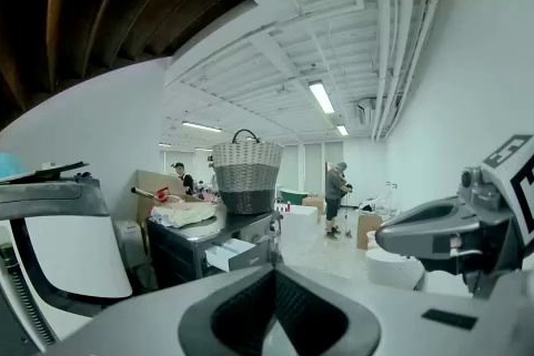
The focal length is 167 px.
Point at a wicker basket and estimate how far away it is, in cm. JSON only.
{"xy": [247, 174], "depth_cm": 89.9}
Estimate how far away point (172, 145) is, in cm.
469.6
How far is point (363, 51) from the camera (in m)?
1.606
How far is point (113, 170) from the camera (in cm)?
127.1
